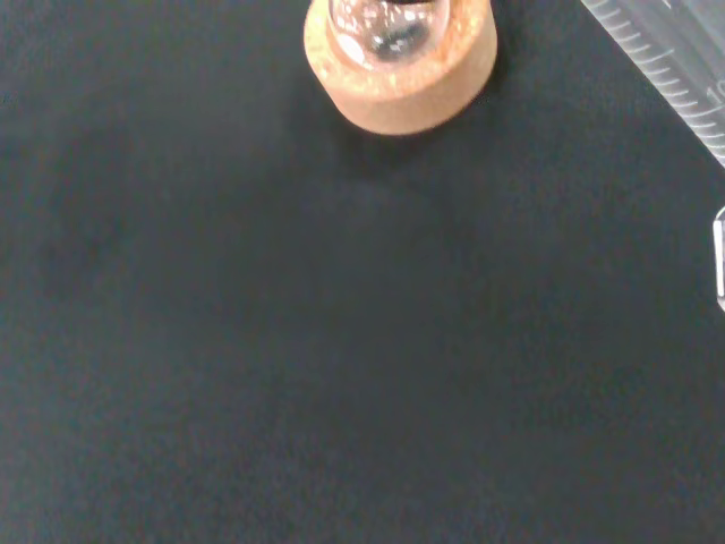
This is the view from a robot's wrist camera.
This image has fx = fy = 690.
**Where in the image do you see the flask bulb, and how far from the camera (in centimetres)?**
[385, 26], 27.4 cm

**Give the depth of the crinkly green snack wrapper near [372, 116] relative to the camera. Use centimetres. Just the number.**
can't see any crinkly green snack wrapper

